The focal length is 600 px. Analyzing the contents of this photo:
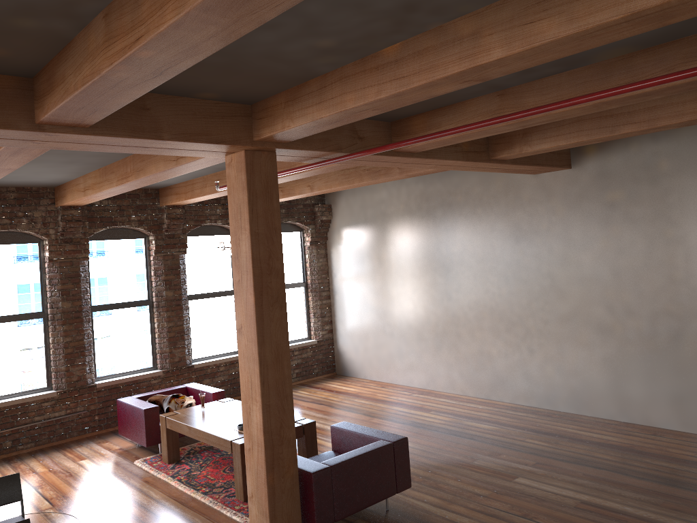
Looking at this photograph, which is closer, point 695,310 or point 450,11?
point 450,11

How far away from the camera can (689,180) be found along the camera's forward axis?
6.54 m

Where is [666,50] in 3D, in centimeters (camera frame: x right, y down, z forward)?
(193, -111, 366)

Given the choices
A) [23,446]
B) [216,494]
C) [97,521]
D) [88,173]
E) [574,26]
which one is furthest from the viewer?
[23,446]

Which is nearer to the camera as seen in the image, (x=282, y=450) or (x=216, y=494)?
(x=282, y=450)

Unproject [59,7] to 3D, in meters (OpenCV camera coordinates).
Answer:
(-1.23, -0.96, 2.56)

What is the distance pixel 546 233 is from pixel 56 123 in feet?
20.1

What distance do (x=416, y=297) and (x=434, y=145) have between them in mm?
4702

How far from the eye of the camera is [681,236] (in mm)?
6622

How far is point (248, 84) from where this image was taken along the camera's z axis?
390cm

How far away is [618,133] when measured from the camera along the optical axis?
17.6 feet

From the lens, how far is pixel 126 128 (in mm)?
3814

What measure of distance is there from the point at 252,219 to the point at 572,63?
248cm

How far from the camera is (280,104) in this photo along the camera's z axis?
4157 mm

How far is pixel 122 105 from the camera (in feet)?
10.5

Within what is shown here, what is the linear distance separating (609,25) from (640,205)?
5.02m

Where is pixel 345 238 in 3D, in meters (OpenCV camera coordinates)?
(-0.05, 0.09, 10.80)

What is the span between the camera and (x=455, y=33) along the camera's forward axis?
9.91 ft

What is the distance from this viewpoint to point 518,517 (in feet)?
16.1

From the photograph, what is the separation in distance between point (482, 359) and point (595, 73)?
216 inches

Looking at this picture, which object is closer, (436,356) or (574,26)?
(574,26)

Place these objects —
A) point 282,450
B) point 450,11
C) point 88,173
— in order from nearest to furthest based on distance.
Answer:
point 450,11
point 282,450
point 88,173

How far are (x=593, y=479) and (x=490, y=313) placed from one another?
10.4 feet
